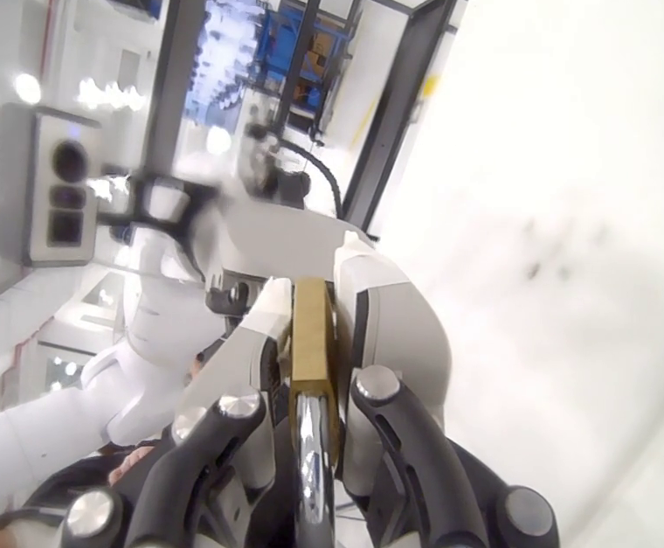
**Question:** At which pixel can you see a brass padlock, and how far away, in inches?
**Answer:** (311, 344), 4.1 inches

